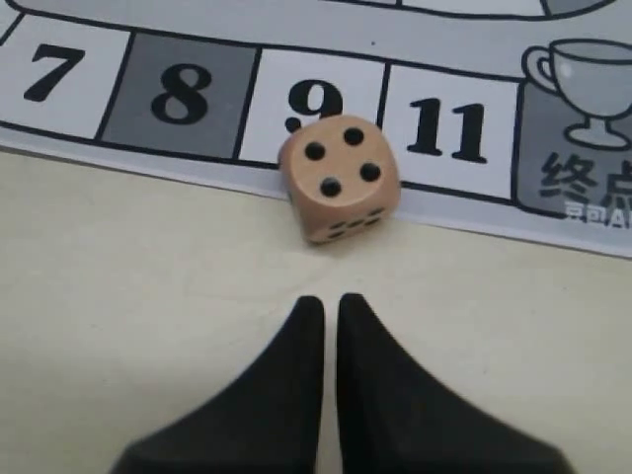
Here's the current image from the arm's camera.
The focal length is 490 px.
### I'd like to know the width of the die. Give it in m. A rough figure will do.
around 0.03 m

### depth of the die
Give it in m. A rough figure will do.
around 0.13 m

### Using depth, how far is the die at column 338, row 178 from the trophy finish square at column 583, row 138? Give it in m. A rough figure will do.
around 0.09 m

